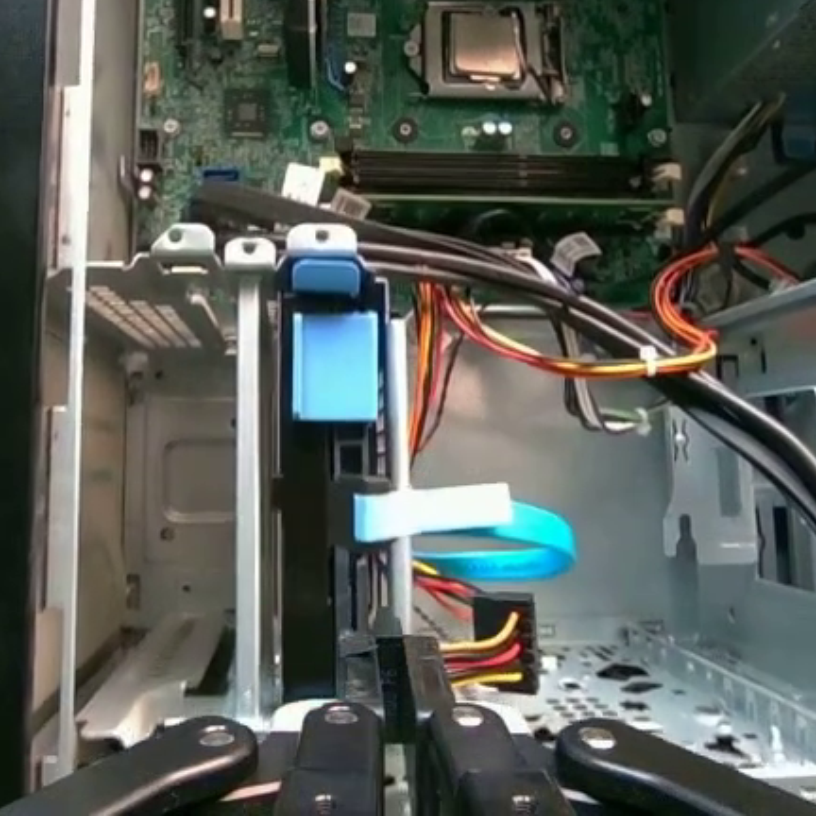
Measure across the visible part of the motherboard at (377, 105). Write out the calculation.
Actual span ~ 25.1 cm
Opposite edges: (138, 105), (667, 105)
Span in the image = 667 - 138 = 529 px
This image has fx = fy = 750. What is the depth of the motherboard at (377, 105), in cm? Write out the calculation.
Depth = focal length * actual span / span in the image = 750 * 25.1 / 529 = 35.6 cm
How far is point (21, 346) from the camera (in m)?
0.166
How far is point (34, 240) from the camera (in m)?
0.169
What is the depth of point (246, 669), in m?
0.183
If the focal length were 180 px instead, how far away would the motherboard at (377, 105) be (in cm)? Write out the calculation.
Depth = focal length * actual span / span in the image = 180 * 25.1 / 529 = 8.5 cm
